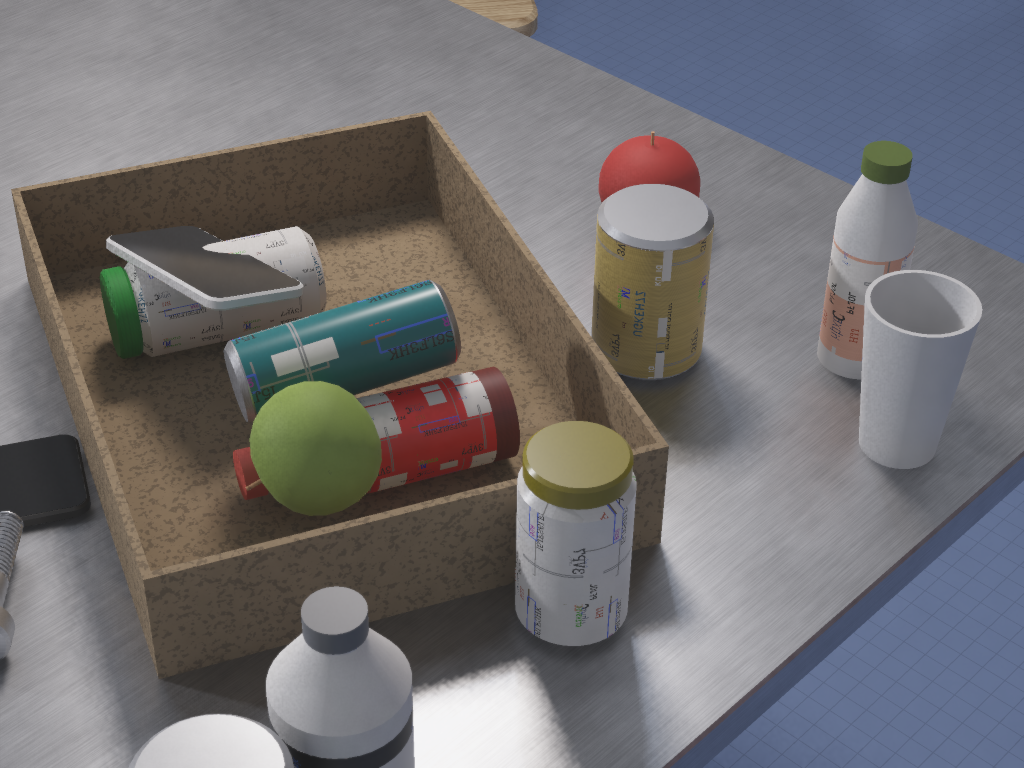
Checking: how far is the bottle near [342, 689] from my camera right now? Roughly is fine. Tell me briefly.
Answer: The bottle near [342, 689] is at a depth of 83 cm.
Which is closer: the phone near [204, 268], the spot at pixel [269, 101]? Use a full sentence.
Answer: From the camera's viewpoint, the closer of the phone near [204, 268] and the spot at pixel [269, 101] is the phone near [204, 268].
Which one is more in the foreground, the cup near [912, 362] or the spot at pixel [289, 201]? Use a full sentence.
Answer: Looking at the cup near [912, 362] and the spot at pixel [289, 201], what sits nearer the lens is the cup near [912, 362].
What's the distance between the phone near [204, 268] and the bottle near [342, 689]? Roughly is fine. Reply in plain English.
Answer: Straight-line distance, the phone near [204, 268] to the bottle near [342, 689]: 41 cm.
